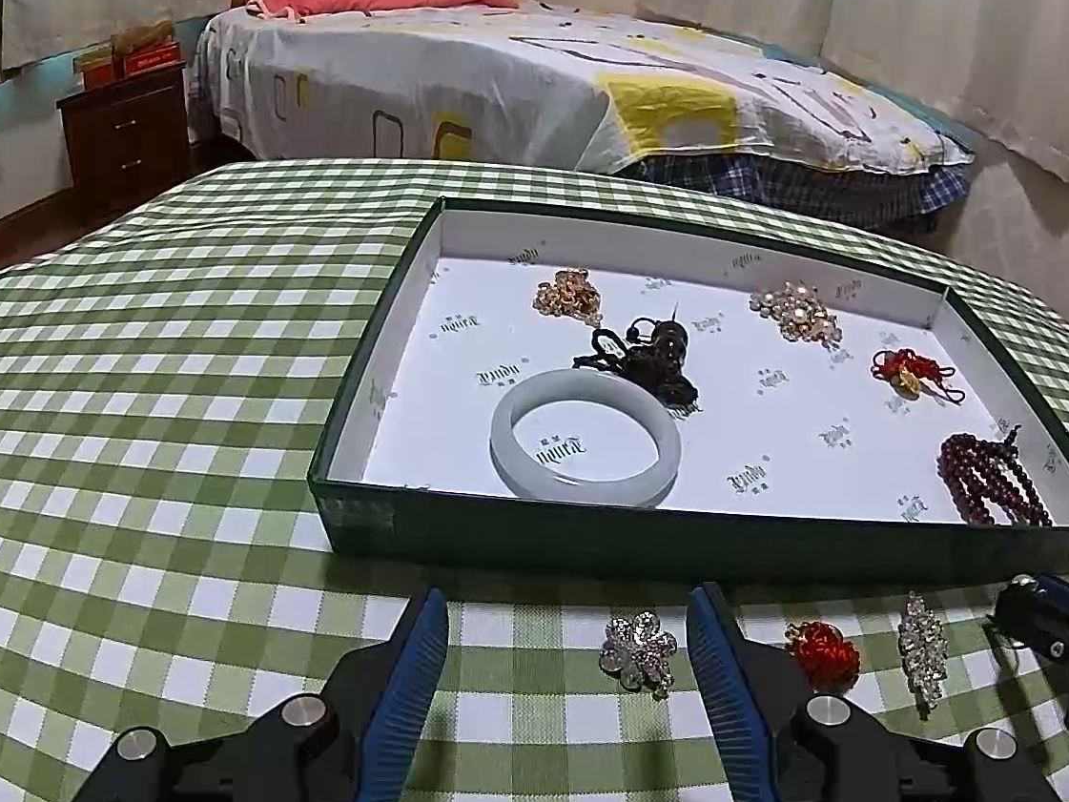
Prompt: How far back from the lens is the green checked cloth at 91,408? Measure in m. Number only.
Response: 0.200

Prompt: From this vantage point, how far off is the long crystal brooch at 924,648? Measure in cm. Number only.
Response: 16.5

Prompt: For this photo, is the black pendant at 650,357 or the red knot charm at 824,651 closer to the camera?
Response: red knot charm

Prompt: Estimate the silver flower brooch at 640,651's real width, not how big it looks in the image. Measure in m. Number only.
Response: 0.020

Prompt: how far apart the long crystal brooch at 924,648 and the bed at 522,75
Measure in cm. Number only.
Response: 62.9

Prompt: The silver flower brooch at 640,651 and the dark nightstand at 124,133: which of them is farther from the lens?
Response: dark nightstand

